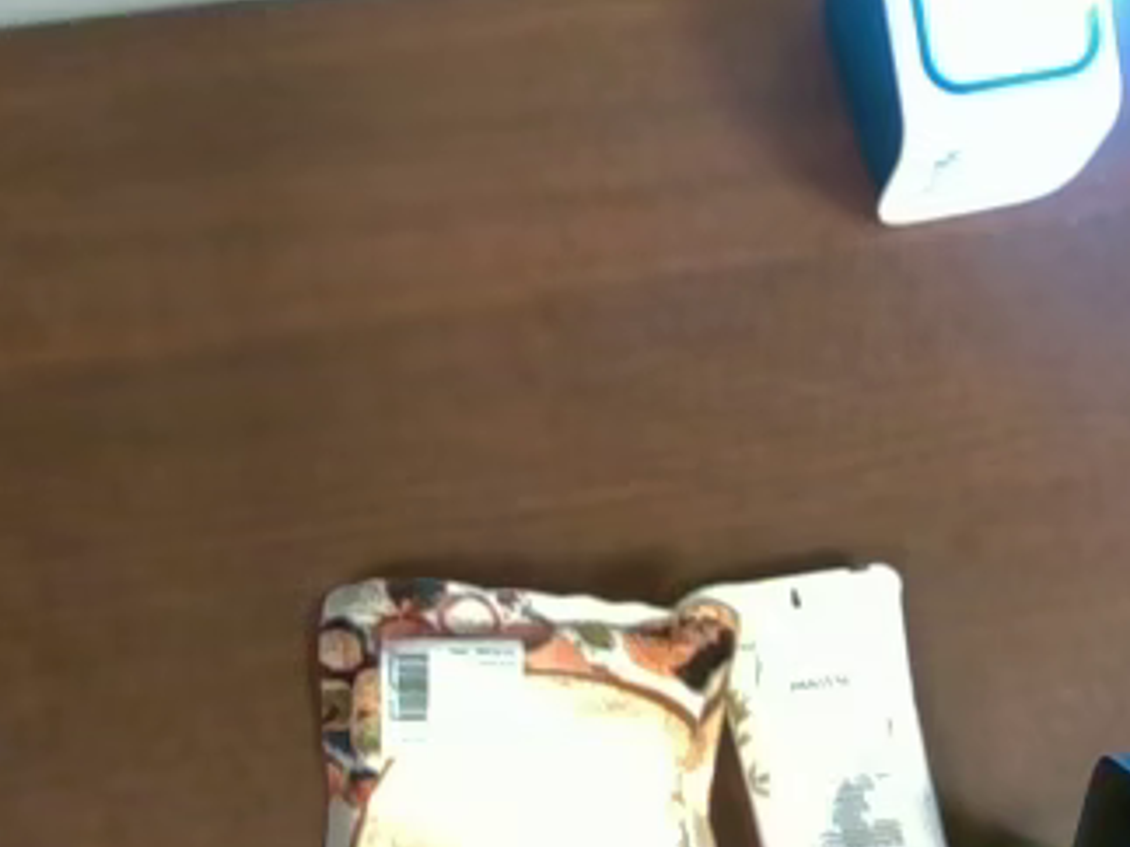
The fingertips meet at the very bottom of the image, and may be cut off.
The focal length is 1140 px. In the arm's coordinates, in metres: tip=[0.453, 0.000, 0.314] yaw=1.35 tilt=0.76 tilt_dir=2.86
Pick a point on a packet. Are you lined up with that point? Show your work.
Packet: at (523, 705)
Where the gripper would land if it went straight down: (467, 789)
Offset right in the picture ≈ 0.018 m
Offset up in the picture ≈ 0.028 m
Picture right, in the arm's axes = (cos(yaw), sin(yaw)) = (cos(1.35), sin(1.35)) = (0.219, 0.976)
Picture up, in the arm's axes = (-sin(yaw), cos(yaw)) = (-0.976, 0.219)
Move = offset right * picture right + offset up * picture up = 0.018 * (0.219, 0.976) + 0.028 * (-0.976, 0.219) = (-0.023, 0.024) m
New position = tip + move = (0.453, 0.000) + (-0.023, 0.024) = (0.430, 0.024) m
Distance to move = sqrt((-0.023)^2 + 0.024^2) = 0.033 m
Lined up (within 0.02 m)? 0.033 >= 0.02, so no
